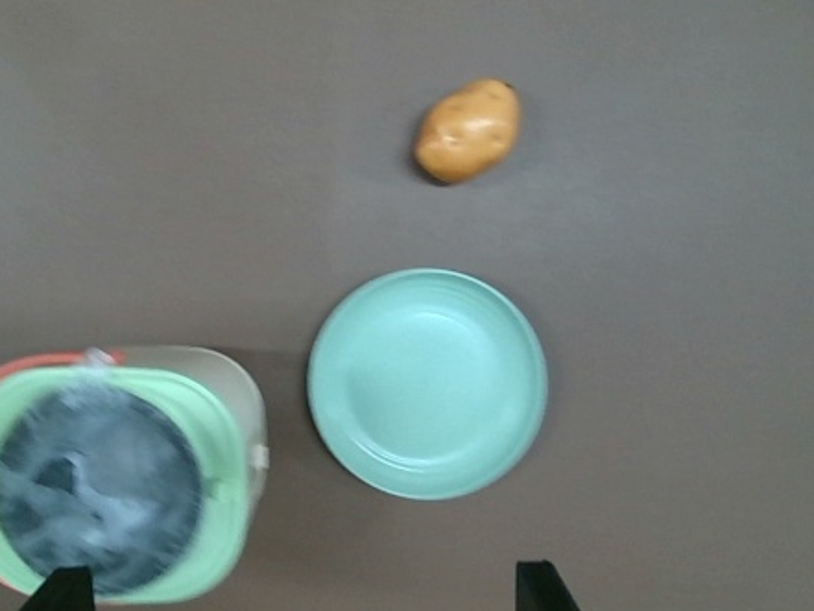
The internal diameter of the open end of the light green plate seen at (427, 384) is 18.8 centimeters.
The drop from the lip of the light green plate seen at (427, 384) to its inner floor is 1.7 centimeters.
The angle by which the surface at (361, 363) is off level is 3 degrees.
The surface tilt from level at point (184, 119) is 0 degrees.
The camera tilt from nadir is 5 degrees.
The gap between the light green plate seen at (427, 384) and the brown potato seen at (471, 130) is 7.4 centimeters.
